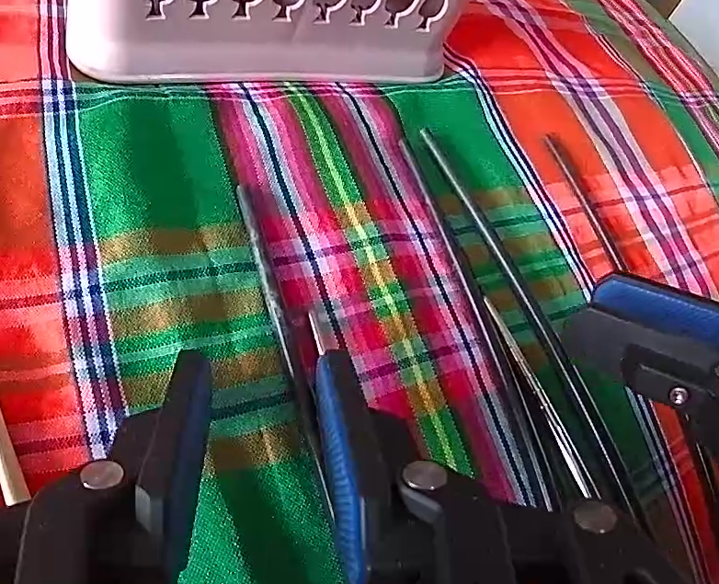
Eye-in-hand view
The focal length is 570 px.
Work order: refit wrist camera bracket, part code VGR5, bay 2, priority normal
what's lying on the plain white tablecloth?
Cloth is multicoloured plaid, with thin sticks on it

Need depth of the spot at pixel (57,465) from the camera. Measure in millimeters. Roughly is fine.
It's about 105 mm away.

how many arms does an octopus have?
An octopus has eight arms.

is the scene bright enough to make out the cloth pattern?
Yes, well lit

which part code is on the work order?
The part code is VGR5.

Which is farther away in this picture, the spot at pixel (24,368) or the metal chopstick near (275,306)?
I think the metal chopstick near (275,306).

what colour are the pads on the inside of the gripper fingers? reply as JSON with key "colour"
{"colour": "blue"}

